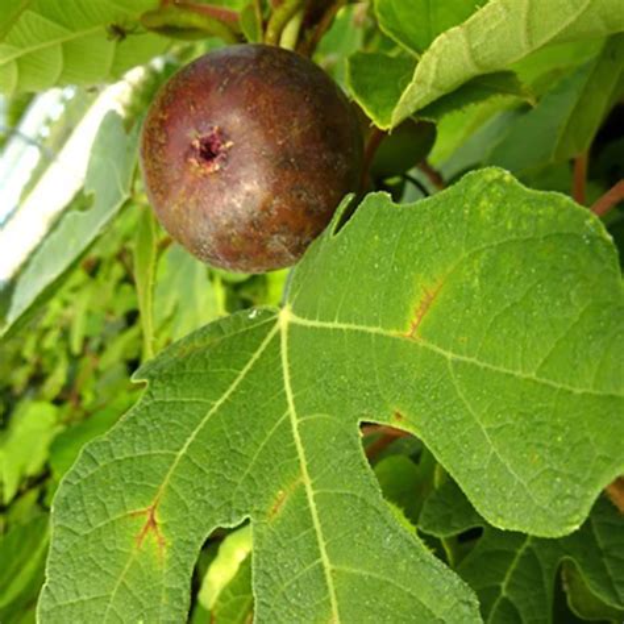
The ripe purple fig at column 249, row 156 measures 4.7 centimeters across.
